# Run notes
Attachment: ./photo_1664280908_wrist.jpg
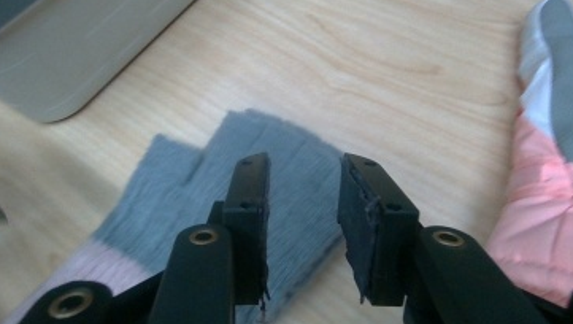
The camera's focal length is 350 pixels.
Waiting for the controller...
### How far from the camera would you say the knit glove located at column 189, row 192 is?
Approximately 18.3cm.

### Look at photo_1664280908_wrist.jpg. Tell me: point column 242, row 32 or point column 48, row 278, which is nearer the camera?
Point column 48, row 278.

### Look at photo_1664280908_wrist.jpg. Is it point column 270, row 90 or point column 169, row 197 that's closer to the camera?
Point column 169, row 197.

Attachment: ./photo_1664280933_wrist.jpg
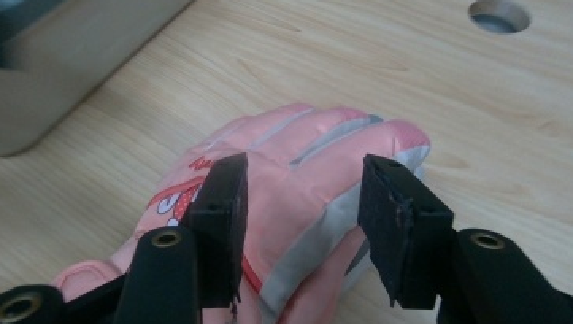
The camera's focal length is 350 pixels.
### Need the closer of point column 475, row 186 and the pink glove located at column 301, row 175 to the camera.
The pink glove located at column 301, row 175.

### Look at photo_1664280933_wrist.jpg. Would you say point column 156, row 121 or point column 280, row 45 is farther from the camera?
Point column 280, row 45.

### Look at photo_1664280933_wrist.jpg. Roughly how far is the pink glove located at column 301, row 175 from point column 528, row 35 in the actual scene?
Approximately 29.1cm.

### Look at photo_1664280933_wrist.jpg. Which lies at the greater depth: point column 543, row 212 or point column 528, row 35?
Point column 528, row 35.

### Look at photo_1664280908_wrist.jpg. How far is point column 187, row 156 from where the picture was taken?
Approximately 19.7cm.

